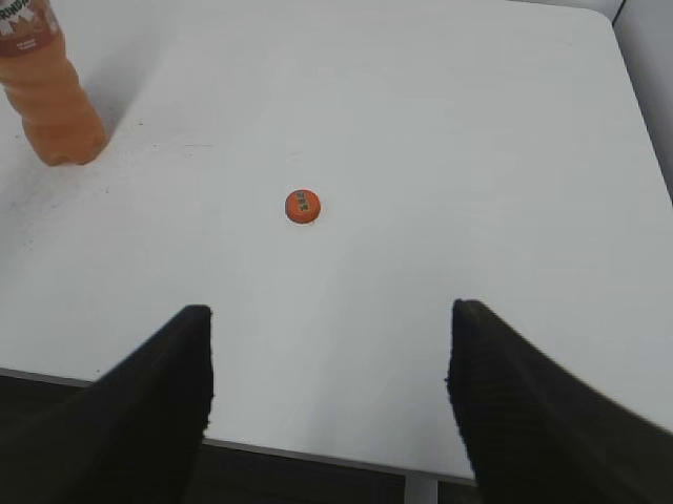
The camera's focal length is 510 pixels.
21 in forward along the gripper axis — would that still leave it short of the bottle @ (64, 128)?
No.
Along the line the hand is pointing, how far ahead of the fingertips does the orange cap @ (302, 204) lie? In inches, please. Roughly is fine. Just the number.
12
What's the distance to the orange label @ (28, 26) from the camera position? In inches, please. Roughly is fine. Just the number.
14
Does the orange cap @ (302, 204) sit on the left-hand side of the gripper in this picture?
Yes.
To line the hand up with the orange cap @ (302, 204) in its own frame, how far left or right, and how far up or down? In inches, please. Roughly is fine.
left 1 / down 3
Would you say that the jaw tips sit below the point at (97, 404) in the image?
No.
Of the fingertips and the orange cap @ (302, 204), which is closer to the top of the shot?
The orange cap @ (302, 204).
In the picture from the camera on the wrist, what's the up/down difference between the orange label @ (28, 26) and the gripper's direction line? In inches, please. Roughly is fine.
up 2
